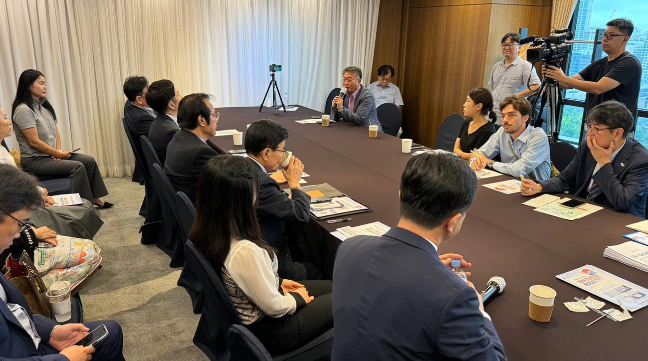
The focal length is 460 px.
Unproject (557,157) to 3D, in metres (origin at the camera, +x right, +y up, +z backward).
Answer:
(1.74, 0.17, -3.42)

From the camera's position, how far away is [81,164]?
4081 mm

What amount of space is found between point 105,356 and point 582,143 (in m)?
2.76

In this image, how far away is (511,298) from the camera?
1.60m

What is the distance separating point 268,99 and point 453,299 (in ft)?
17.4

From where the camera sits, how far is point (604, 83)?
3.58 metres

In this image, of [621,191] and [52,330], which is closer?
[52,330]

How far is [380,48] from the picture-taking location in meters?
6.75

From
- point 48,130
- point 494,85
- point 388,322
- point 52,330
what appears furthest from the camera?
point 494,85

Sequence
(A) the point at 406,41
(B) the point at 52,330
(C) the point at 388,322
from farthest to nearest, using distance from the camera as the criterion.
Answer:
(A) the point at 406,41 > (B) the point at 52,330 > (C) the point at 388,322

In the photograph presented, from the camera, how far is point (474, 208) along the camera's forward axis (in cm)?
246

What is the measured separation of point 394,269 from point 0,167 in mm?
1420

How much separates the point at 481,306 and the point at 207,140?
2.86m

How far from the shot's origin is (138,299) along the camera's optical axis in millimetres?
2927

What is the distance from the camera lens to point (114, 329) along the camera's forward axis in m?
1.90

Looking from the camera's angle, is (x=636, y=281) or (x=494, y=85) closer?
(x=636, y=281)

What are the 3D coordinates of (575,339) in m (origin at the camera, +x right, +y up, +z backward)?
(0.76, -0.48, -1.38)

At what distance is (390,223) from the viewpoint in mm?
2250

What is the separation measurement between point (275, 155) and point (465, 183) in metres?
1.38

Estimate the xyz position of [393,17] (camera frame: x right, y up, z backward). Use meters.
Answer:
(1.01, 2.37, -6.66)

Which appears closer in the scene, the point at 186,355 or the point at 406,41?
the point at 186,355

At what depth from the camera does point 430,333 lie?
1.06 meters

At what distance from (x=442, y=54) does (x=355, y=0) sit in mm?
1465
